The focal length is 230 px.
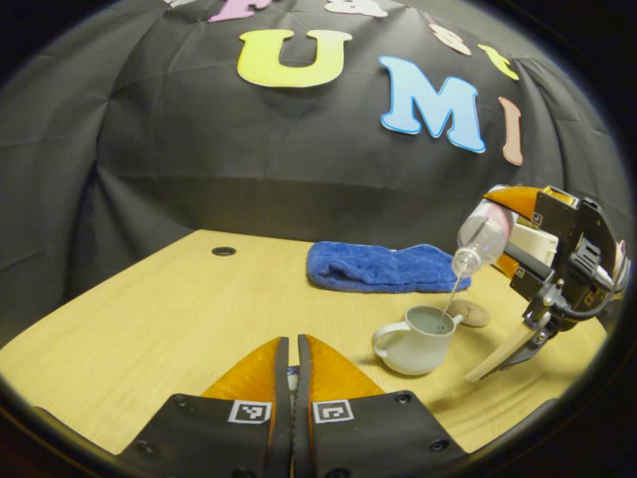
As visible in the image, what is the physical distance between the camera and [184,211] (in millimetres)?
595

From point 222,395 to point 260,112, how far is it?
66.0 cm

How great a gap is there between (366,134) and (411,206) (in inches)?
10.59

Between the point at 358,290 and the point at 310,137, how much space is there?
0.452 metres

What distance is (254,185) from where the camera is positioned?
0.590m

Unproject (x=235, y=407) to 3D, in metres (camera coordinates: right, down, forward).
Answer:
(-0.027, 0.069, 0.057)

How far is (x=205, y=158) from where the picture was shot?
0.540 m

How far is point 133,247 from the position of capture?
58.3 centimetres

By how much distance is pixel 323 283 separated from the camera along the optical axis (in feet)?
1.324

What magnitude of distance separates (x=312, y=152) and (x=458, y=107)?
0.548m

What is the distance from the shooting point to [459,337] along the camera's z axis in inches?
10.86

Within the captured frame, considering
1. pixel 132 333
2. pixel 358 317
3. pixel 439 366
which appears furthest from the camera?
pixel 358 317

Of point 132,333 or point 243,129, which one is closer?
point 132,333

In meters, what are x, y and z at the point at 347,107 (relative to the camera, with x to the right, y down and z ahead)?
(0.092, -0.414, 0.544)

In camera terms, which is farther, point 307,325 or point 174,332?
point 307,325

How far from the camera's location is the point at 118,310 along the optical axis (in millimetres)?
215

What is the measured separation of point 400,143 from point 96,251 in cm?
108.7

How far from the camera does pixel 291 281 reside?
414 mm

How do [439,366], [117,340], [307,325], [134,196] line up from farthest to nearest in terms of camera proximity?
1. [134,196]
2. [307,325]
3. [439,366]
4. [117,340]

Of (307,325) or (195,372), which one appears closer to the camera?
(195,372)

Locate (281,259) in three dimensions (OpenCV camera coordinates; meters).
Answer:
(-0.083, 0.053, 0.515)

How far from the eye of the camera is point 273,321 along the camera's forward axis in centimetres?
28.8

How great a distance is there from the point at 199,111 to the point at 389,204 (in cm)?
62.1
